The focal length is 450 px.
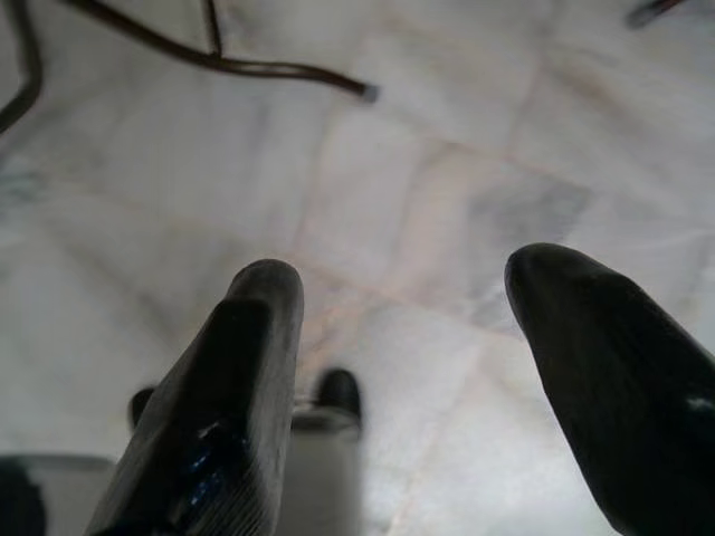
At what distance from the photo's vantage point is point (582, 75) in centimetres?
78.1

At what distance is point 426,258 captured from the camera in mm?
652

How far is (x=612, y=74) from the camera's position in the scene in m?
0.795

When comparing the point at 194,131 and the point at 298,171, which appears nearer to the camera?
the point at 298,171

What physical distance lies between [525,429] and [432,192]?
35.4 centimetres

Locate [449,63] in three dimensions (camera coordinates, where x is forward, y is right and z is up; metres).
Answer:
(0.746, 0.151, 0.333)

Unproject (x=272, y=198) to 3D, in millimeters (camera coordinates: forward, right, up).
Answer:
(684, -131, 99)

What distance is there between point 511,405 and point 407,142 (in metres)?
0.407

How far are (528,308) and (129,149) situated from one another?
88.1cm

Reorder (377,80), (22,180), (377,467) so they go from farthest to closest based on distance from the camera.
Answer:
(22,180) > (377,80) > (377,467)

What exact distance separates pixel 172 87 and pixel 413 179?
0.485 meters

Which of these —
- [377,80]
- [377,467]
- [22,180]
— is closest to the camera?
[377,467]

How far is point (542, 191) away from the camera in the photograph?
2.195 feet

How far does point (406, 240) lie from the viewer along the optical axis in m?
0.656

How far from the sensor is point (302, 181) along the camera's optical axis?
680 mm

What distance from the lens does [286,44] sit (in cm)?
76.1

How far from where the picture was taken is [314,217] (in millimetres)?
668

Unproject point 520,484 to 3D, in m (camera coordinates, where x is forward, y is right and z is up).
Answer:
(0.605, 0.218, -0.297)

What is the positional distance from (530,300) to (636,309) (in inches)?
0.90

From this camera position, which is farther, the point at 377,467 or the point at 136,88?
the point at 136,88

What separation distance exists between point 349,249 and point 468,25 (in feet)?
1.527

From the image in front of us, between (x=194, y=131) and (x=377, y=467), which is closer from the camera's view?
(x=377, y=467)

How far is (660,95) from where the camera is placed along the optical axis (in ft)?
2.627
